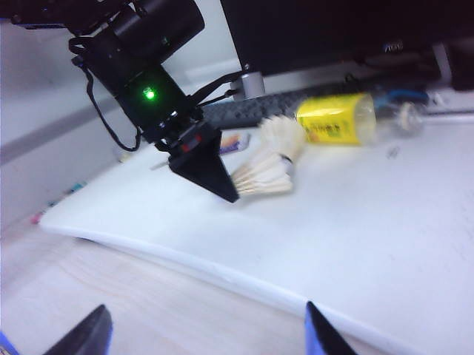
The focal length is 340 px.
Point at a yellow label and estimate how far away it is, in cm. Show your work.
Position in the image: (326, 117)
Opposite edges: (330, 142), (331, 96)
Span in the image = √((331 - 330)² + (142 - 96)²) = 46 px
Physical span ≈ 6.0 cm
Distance = focal length × physical span / span in the image = 340 × 6.0 / 46 = 44.3 cm
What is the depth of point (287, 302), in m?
0.26
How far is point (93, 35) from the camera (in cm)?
29.8
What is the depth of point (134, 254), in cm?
46.6
